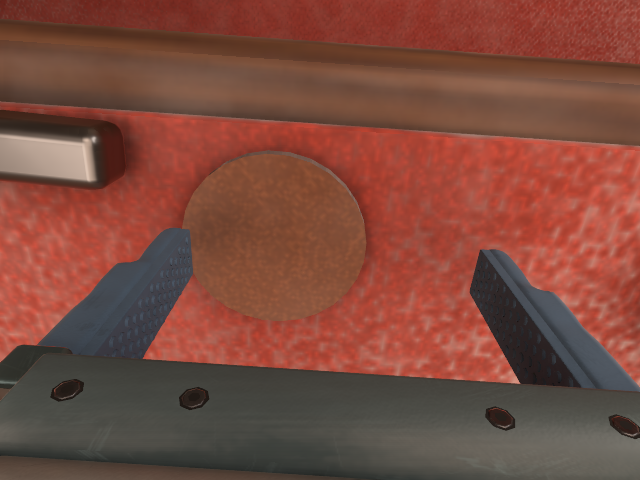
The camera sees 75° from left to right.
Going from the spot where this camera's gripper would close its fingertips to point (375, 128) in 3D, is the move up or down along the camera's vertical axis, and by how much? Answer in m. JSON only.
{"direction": "up", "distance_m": 0.053}

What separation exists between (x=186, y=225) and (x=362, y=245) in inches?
2.99

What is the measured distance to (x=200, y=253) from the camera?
18.3 cm

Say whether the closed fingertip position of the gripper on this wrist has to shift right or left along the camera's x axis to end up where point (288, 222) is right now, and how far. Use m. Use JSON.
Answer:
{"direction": "left", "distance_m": 0.019}

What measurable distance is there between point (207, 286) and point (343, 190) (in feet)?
0.252

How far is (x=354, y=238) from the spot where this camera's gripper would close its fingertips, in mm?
20

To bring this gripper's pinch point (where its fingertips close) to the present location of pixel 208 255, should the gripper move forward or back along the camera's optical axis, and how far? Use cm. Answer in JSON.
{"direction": "forward", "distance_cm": 2.0}

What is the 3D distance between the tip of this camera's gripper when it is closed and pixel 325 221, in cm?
2.0

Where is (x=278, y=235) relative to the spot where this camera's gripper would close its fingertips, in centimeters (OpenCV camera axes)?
(-2.3, -1.0, 1.5)

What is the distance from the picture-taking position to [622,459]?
6.3 cm

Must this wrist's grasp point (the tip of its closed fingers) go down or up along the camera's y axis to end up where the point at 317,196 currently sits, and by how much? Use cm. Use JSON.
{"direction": "up", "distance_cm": 2.6}

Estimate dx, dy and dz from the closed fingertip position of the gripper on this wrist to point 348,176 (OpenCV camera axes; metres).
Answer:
(0.007, -0.035, 0.009)

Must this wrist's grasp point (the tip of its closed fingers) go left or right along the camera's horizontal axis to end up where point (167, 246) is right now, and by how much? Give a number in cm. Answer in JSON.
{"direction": "left", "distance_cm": 5.8}

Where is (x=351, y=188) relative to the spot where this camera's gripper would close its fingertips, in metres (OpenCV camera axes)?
(0.008, -0.030, 0.012)

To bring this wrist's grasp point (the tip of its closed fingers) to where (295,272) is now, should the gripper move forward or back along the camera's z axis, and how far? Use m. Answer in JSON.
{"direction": "forward", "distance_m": 0.022}

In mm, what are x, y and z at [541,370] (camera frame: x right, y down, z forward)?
(60, 35, 112)

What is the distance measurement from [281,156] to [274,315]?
2.99 inches

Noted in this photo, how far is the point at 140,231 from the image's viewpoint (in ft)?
0.610

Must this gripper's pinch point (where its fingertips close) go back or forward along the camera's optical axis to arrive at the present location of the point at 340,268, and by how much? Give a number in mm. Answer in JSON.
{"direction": "forward", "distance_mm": 21}

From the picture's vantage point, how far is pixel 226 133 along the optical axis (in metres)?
0.167
